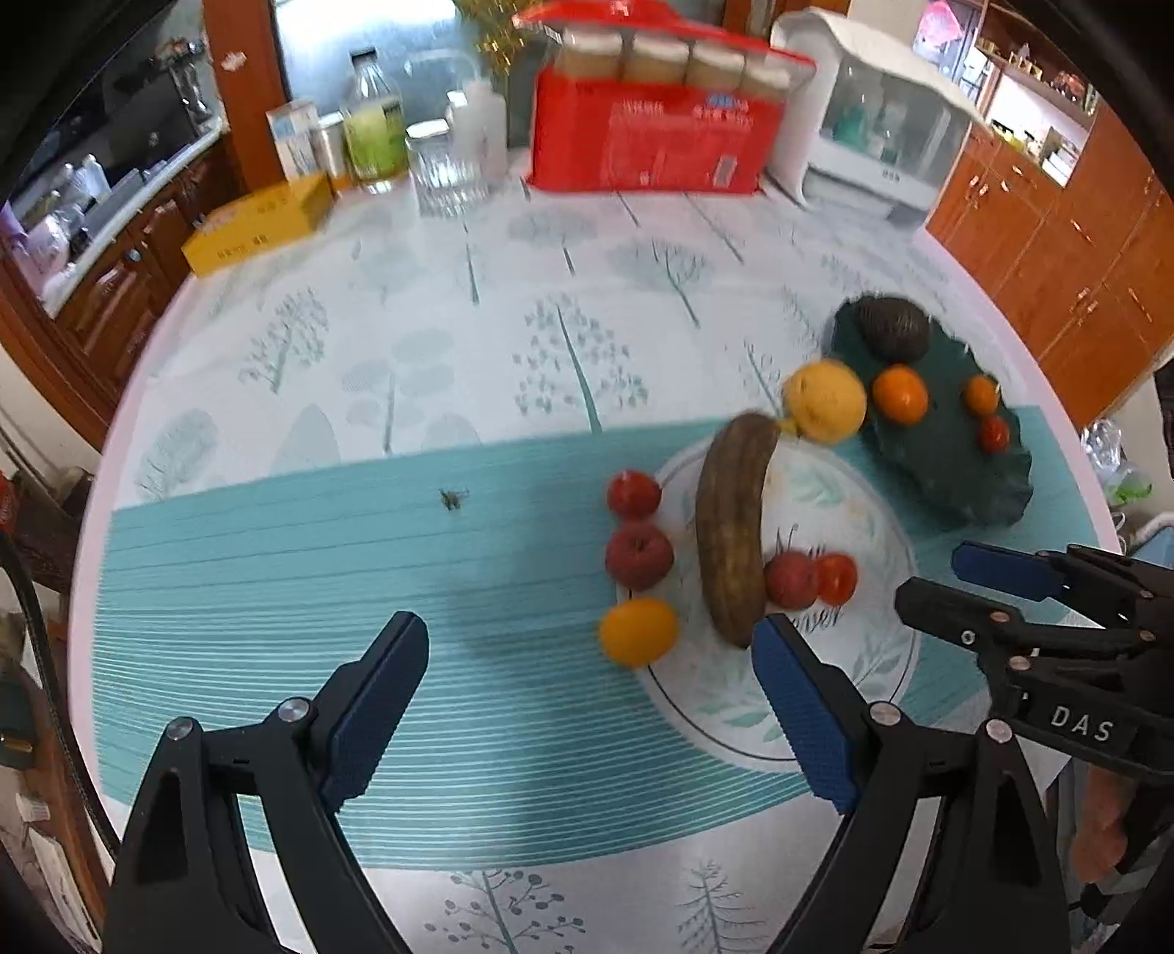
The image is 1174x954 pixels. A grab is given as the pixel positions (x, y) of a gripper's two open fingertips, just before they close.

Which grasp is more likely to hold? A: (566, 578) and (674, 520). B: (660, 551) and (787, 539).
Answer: A

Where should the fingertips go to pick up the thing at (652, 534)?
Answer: [[565, 588], [697, 540]]

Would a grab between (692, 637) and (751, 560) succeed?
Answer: No

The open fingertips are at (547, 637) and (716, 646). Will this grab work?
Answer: Yes

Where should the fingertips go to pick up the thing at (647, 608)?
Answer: [[569, 640], [696, 635]]

